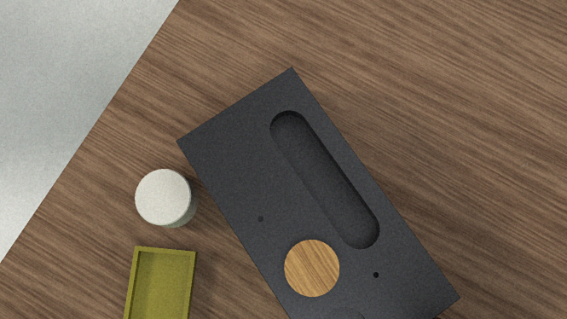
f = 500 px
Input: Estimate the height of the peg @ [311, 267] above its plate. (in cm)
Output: 0.6
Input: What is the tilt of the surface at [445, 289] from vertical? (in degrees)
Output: 90
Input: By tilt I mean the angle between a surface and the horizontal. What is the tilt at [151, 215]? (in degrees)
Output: 1
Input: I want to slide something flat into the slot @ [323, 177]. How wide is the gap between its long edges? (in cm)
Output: 3.0
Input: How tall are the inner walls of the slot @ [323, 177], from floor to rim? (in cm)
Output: 1.4
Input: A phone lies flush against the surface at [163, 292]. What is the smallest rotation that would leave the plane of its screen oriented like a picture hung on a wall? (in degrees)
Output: 90
